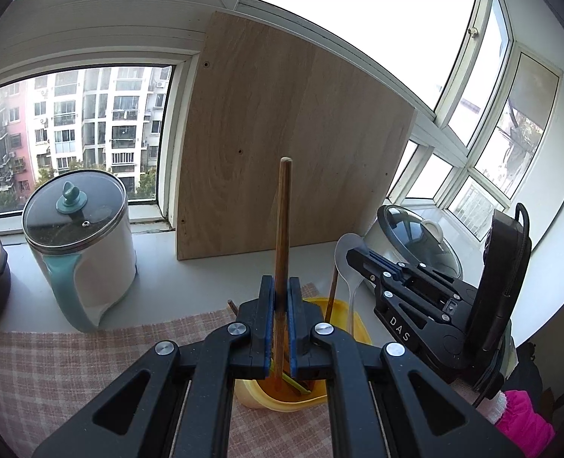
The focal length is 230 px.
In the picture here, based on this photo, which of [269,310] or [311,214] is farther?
[311,214]

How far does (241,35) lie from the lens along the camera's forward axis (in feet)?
0.751

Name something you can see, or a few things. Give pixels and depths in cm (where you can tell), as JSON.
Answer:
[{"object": "brown wooden stick", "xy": [283, 220]}, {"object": "yellow utensil holder", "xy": [278, 399]}, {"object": "spoon", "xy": [347, 247], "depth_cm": 21.5}]

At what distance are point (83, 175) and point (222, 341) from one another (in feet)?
1.143

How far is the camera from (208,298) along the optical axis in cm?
36.0

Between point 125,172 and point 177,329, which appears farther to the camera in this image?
point 125,172

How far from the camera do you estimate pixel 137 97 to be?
11.45 inches

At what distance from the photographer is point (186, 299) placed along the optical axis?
34.3 centimetres

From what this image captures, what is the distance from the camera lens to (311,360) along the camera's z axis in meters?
0.069

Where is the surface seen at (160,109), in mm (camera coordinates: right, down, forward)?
(-214, -210, 328)

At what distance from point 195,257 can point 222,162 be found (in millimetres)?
187

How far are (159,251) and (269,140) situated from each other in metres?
0.283

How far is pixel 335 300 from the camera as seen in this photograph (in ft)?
0.864

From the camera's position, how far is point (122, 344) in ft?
0.783

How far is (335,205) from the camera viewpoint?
0.528 meters

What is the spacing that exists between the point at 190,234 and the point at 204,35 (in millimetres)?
320

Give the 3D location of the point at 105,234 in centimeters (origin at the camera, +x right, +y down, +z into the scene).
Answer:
(-20.2, 0.8, 20.8)

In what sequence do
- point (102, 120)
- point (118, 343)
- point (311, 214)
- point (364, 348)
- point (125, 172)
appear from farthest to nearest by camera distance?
point (311, 214)
point (125, 172)
point (102, 120)
point (118, 343)
point (364, 348)
